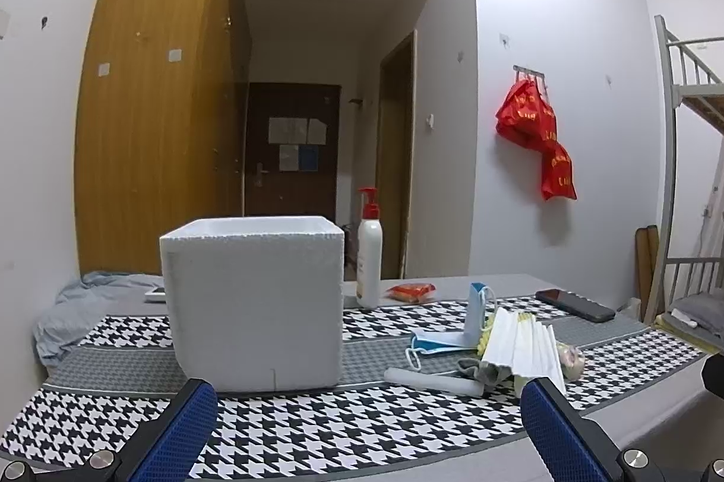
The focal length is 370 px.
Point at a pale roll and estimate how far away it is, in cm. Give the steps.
Position in the image: (434, 381)
Edges: (384, 375), (484, 390)
Size in pixels = √((484 − 384)² + (390 − 375)²) = 101 px
Physical size ≈ 10.7 cm
Depth = focal length × physical size ÷ size in pixels = 370 × 10.7 ÷ 101 = 39.2 cm
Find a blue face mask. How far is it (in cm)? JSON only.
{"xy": [440, 343], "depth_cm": 45.6}
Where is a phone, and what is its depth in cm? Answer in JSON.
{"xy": [575, 304], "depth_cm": 61.7}
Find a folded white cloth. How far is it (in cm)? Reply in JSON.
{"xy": [520, 351], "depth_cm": 37.5}
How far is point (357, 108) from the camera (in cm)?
376.5
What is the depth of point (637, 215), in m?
1.94
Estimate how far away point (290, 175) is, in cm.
392.0
